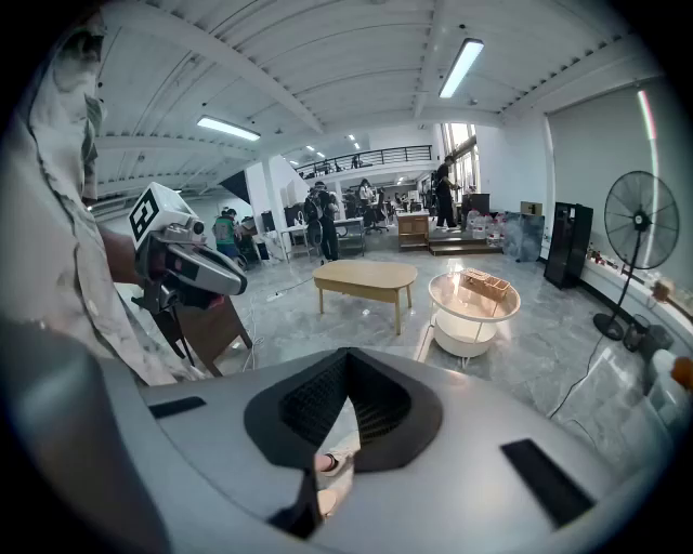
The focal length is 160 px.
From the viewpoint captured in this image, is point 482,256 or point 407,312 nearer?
point 407,312

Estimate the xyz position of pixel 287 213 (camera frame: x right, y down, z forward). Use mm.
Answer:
(-1668, -1581, 4124)

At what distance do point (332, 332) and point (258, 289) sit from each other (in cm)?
188.4

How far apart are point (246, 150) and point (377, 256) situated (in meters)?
4.190

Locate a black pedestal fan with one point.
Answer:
[639,222]

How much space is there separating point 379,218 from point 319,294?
10.197 feet

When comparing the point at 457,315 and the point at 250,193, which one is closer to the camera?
the point at 457,315

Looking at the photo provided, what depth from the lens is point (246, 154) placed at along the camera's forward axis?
10.476ft

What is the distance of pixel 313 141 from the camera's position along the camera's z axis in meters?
3.032

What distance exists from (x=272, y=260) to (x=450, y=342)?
13.375ft

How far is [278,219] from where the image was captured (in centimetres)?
396.2

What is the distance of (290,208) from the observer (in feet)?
13.221

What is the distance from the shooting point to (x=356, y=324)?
5.107 ft

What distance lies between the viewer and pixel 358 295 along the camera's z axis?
4.537 ft

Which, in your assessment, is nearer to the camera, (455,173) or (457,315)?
(457,315)

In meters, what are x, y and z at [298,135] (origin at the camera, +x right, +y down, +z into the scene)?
(-1.173, -3.136, 3.030)

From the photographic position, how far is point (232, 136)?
2375 mm

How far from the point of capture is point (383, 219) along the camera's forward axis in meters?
4.134
